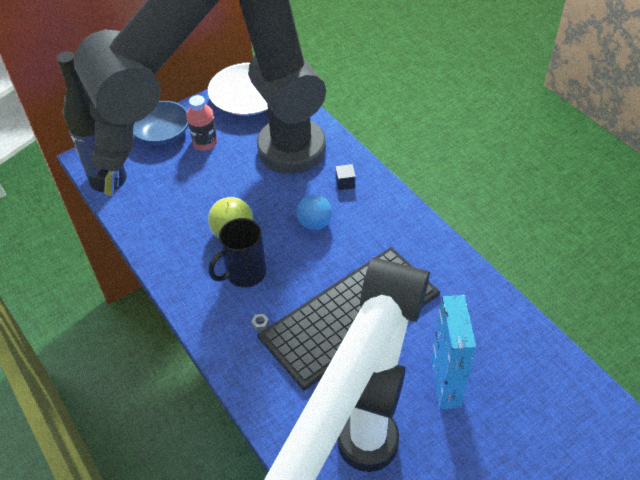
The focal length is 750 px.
1. Give the depth of the cube at <345, 177> relative to the camera. No need to be exact.
I'd say 1.5 m.
2. distance the bowl at <162, 124> and the surface at <582, 340>
No need to be exact.
About 1.3 m.
3. Under 0.7 m from the camera, the ball at <314, 212>? (Y/N)
N
4. does the bowl at <162, 124> sit closer to the lens than the surface at <254, 275> does
(Y/N)
N
5. What's the camera depth reading for the surface at <210, 218>? No need to be exact.
The depth is 1.4 m.
6. What's the distance from my viewpoint to the bottle at <201, 124>? No need to be exact.
The depth is 1.5 m.
7. How far does the surface at <165, 72> lie from the point of view of this shot? No need to be exact.
It's roughly 1.8 m from the lens.
8. The surface at <229, 251> vs the surface at <582, 340>, which is nearer the lens?
The surface at <229, 251>.
